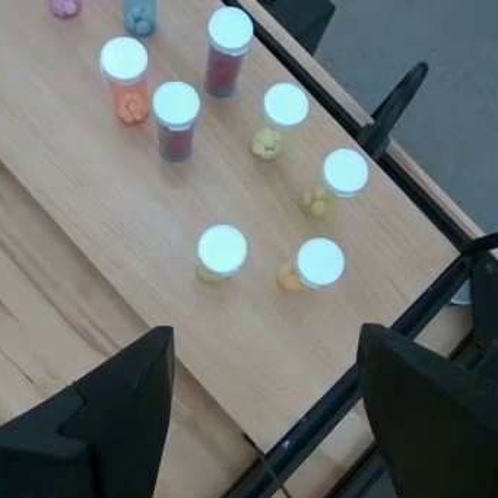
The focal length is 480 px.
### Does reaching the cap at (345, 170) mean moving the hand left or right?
right

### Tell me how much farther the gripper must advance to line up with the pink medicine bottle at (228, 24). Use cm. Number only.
21.2

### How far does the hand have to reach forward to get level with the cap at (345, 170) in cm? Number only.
17.6

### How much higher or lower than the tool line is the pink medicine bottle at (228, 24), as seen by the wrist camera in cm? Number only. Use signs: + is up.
9.1

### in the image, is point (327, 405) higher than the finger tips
no

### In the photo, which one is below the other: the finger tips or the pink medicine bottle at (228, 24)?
the finger tips

